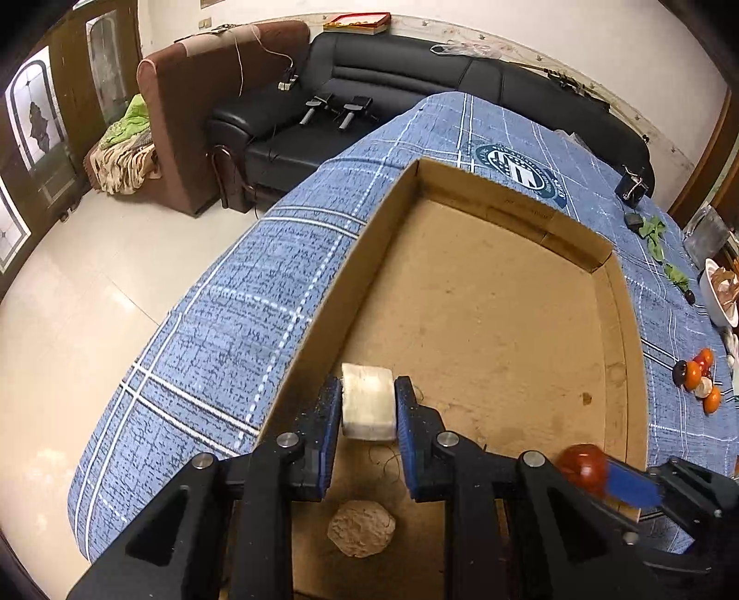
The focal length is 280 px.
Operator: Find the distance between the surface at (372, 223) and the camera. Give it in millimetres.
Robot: 161mm
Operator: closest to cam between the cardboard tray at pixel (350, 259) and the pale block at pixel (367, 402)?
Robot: The pale block
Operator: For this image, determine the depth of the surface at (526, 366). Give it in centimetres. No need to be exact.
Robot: 16cm
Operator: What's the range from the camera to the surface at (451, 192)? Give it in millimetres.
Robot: 217mm
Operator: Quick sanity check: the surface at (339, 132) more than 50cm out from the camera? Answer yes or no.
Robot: Yes
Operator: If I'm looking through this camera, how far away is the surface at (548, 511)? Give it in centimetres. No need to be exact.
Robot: 4cm
